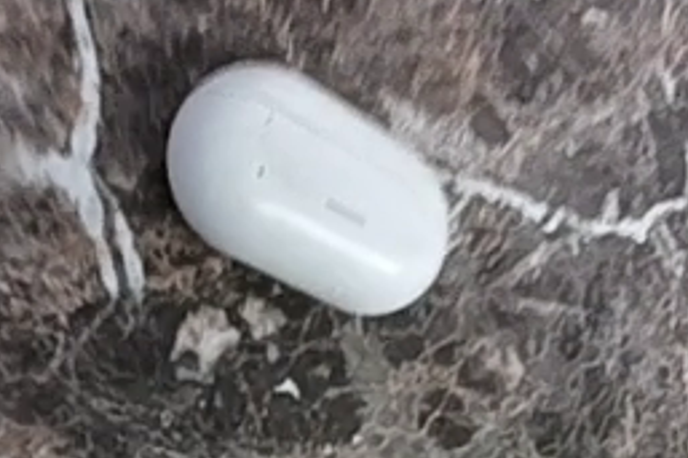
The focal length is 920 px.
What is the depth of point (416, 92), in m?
0.230
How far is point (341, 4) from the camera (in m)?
0.216
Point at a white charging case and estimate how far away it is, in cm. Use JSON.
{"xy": [287, 178], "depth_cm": 17.1}
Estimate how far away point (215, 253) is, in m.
0.186
